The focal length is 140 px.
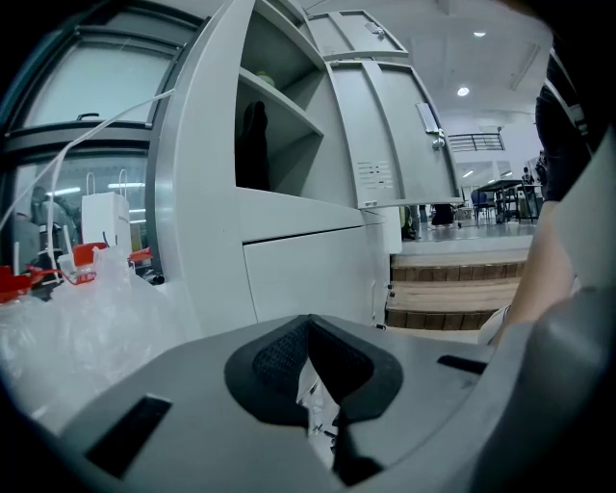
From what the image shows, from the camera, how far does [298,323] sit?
0.311 ft

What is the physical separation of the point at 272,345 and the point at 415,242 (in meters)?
1.404

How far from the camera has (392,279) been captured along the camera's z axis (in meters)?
0.876

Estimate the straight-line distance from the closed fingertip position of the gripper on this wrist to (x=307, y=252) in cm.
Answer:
5.3

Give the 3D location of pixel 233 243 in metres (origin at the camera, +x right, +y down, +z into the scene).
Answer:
(-0.039, -0.001, 0.070)

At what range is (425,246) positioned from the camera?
3.399 feet

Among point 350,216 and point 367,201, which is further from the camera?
point 367,201

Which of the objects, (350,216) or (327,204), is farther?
(350,216)

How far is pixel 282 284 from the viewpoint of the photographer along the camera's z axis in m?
0.099

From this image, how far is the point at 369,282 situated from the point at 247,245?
1.011 feet

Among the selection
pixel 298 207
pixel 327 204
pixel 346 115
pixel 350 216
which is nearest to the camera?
pixel 298 207

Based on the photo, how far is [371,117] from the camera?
0.258 metres

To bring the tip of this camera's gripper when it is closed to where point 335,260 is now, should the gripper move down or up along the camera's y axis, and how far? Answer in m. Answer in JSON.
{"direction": "up", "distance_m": 0.035}

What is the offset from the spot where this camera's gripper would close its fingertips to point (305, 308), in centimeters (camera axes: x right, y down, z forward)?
(-1.1, 0.6, 1.9)

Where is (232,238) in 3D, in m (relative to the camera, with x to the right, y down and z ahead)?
(-0.039, -0.004, 0.070)

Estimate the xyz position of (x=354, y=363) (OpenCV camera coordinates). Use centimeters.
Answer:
(2.4, 6.1, 6.1)

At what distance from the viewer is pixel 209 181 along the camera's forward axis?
60 millimetres

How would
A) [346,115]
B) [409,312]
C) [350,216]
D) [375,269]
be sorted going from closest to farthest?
1. [350,216]
2. [346,115]
3. [375,269]
4. [409,312]

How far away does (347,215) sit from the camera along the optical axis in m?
0.214

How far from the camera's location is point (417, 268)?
31.21 inches

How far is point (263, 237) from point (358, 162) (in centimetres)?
29.1

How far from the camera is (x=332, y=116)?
0.279m

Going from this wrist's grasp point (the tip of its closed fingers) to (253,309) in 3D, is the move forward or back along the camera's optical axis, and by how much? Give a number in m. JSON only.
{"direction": "back", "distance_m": 0.033}

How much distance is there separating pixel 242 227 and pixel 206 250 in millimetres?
23

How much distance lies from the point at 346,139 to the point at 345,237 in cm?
23.3

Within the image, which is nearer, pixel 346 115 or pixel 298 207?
pixel 298 207

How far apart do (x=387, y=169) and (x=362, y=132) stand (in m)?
0.104
